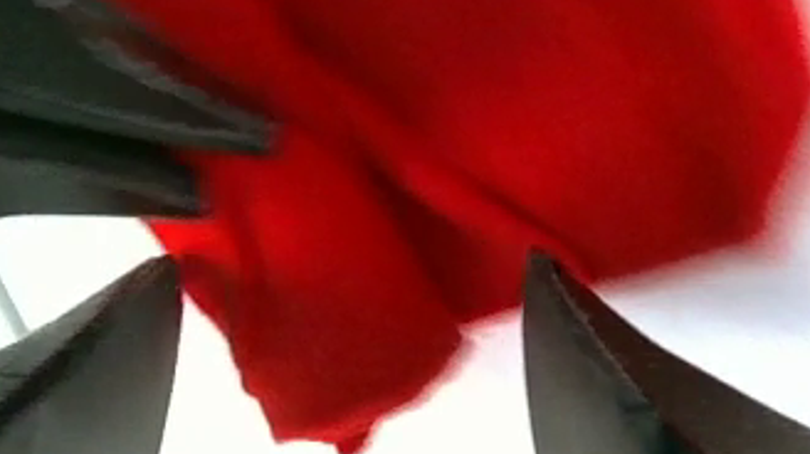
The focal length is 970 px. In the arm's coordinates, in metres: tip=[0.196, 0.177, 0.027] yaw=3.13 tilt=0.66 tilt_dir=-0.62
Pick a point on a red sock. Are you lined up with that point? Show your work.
Red sock: pixel (537, 43)
Spot straight below the gripper: (347, 280)
Gap right in the image ≈ 0.022 m
Gap up in the image ≈ 0.038 m
Image right, in the arm's axes = (cos(yaw), sin(yaw)) = (cos(3.13), sin(3.13)) = (-1.000, 0.012)
Image up, in the arm's axes = (-sin(yaw), cos(yaw)) = (-0.012, -1.000)
Move = gap right × image right + gap up × image up = 0.022 × (-1.000, 0.012) + 0.038 × (-0.012, -1.000) = (-0.022, -0.038) m
New position = tip + move = (0.196, 0.177) + (-0.022, -0.038) = (0.174, 0.139) m
Distance to move = √((-0.022)² + (-0.038)²) = 0.044 m
Lined up (within 0.02 m)? 0.044 ≥ 0.02, so no
